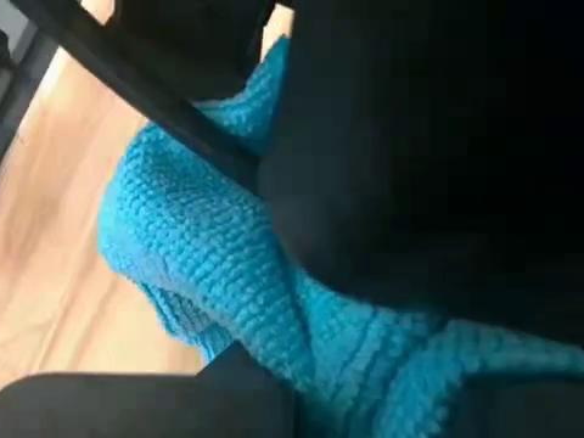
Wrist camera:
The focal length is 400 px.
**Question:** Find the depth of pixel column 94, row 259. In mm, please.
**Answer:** 126mm

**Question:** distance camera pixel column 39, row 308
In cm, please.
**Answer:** 12.3cm

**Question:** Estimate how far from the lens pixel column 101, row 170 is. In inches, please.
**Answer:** 5.2in

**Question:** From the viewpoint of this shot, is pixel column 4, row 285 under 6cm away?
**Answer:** no

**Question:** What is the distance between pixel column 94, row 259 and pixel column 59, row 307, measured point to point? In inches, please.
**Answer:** 0.7in

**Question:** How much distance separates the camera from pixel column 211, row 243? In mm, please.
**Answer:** 64mm

